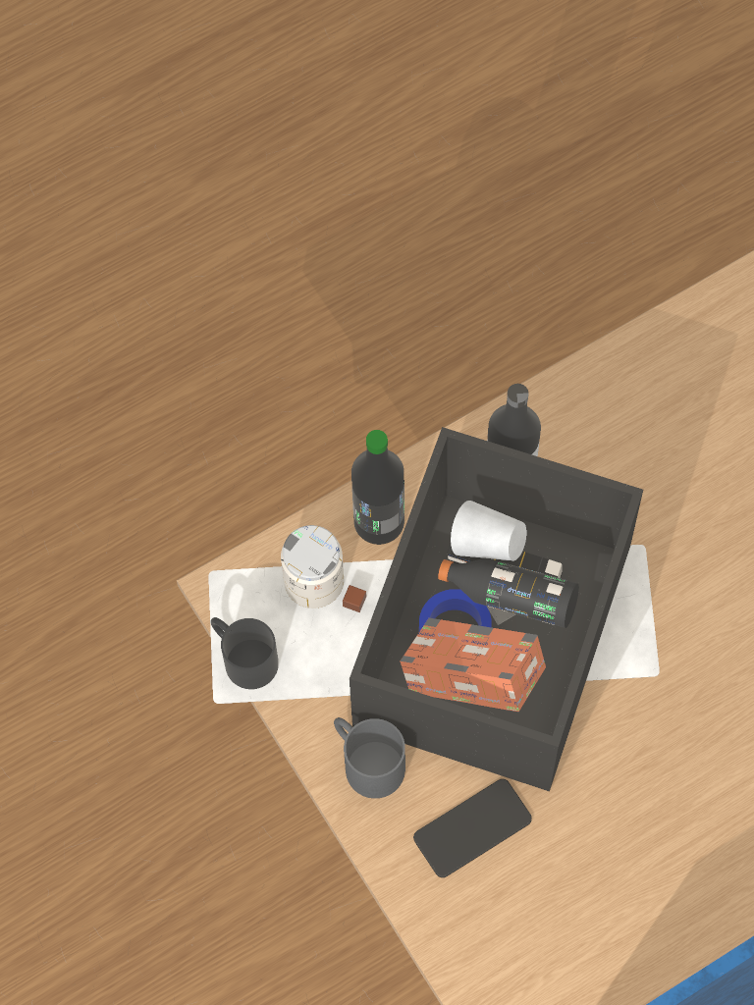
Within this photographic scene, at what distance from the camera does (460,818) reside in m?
3.481

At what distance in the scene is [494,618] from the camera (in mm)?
3550

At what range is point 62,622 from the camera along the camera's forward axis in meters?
4.378

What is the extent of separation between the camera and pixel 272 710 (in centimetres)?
355.5

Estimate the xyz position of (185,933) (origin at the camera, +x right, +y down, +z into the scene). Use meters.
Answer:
(-0.327, 0.736, 4.159)

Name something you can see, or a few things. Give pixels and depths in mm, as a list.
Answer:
- phone (472, 827): 3475 mm
- mug (373, 757): 3522 mm

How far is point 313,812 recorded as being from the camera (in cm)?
423.8

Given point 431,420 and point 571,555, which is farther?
point 431,420

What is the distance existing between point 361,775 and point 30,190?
176.5 centimetres

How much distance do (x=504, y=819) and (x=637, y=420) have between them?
665 millimetres

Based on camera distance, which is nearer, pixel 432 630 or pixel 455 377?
pixel 432 630

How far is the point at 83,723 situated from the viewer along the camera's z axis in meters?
4.305

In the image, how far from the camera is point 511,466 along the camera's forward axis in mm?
3496

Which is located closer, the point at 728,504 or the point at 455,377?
the point at 728,504

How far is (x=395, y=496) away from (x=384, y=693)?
31.4cm

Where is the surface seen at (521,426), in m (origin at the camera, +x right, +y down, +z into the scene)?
(0.206, -0.108, 3.475)

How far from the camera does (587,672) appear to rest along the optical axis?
352.3cm

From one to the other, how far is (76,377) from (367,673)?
135.5cm
